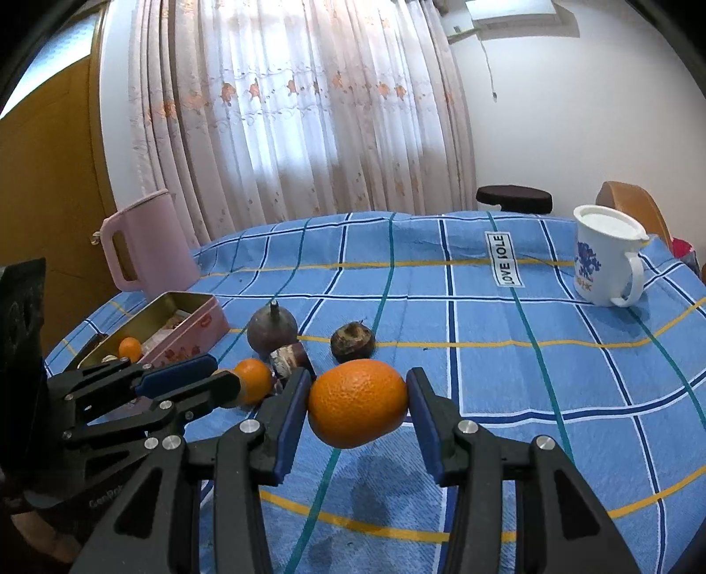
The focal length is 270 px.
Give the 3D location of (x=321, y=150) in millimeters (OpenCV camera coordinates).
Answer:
(-176, -790, 1230)

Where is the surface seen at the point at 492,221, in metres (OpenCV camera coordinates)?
(0.194, -0.117, 0.340)

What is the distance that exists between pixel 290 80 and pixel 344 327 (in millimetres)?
1346

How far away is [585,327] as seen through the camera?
0.648 ft

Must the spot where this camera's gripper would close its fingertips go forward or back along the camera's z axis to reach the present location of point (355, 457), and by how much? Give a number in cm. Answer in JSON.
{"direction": "forward", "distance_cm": 2.3}

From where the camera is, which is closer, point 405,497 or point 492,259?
point 405,497

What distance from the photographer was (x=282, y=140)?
1.11 meters

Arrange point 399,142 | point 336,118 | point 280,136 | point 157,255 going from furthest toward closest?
1. point 399,142
2. point 336,118
3. point 280,136
4. point 157,255

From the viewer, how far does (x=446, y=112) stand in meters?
1.66

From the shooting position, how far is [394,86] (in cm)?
132.7

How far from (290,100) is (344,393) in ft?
4.60

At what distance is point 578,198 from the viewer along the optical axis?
5.054ft

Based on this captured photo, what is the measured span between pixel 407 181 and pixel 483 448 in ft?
5.98

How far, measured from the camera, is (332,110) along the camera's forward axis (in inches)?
46.69

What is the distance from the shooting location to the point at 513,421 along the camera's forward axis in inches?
5.66

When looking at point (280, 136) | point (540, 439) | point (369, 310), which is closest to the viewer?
point (540, 439)

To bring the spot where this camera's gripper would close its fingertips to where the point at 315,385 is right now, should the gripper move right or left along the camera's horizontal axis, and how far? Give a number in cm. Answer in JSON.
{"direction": "left", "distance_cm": 1.8}

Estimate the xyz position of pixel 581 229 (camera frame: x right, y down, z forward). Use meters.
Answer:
(0.245, -0.081, 0.210)

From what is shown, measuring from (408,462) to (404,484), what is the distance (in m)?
0.02

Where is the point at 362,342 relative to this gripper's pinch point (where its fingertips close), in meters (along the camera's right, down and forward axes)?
(0.004, -0.004, 0.099)

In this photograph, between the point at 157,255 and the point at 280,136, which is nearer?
the point at 157,255

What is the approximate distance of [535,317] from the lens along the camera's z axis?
23.0cm

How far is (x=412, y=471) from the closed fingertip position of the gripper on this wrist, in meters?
0.07

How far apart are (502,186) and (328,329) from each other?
7.101ft

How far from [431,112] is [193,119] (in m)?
1.62

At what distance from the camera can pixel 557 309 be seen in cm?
23.2

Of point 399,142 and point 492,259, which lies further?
point 399,142
